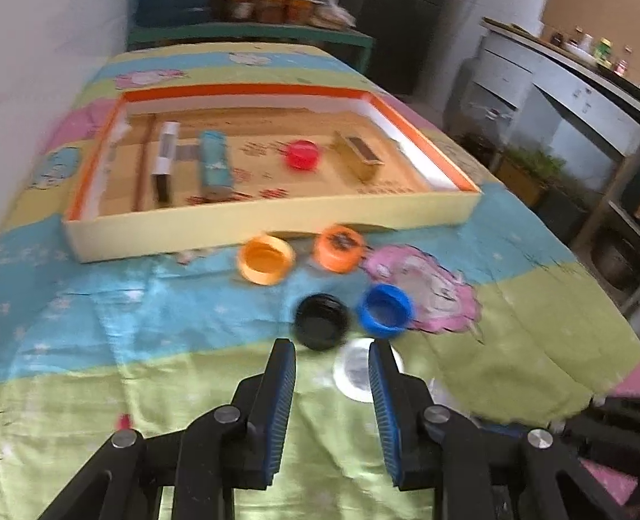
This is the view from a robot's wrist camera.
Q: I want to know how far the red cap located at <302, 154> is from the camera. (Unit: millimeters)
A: 278 millimeters or so.
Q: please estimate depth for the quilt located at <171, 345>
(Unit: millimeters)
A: Looks like 157 millimeters.
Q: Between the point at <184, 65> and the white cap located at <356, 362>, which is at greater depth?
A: That's the point at <184, 65>.
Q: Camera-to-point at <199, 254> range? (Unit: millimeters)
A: That's 202 millimeters.
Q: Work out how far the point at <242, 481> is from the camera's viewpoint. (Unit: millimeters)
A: Estimated at 65 millimeters.
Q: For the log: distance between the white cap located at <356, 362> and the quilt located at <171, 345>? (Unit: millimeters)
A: Estimated: 92 millimeters.
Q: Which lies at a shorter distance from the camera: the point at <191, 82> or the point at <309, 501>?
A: The nearer one is the point at <309, 501>.
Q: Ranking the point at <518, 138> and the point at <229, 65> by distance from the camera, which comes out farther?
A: That's the point at <518, 138>.
